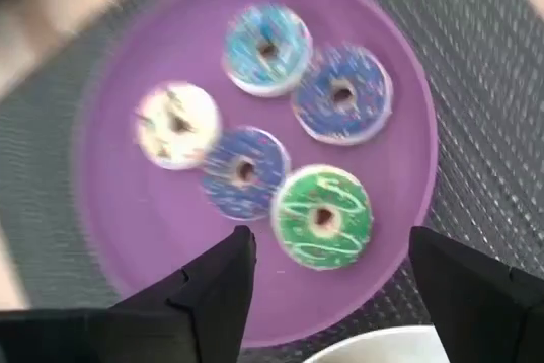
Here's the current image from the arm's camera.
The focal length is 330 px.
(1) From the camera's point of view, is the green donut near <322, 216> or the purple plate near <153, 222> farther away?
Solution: the purple plate
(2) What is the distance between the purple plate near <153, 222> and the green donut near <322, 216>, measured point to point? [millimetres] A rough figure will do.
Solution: 102mm
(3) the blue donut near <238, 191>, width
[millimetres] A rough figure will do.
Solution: 42mm
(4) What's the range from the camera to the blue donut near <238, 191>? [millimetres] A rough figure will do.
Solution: 169mm
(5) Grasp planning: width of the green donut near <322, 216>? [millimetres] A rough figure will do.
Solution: 47mm
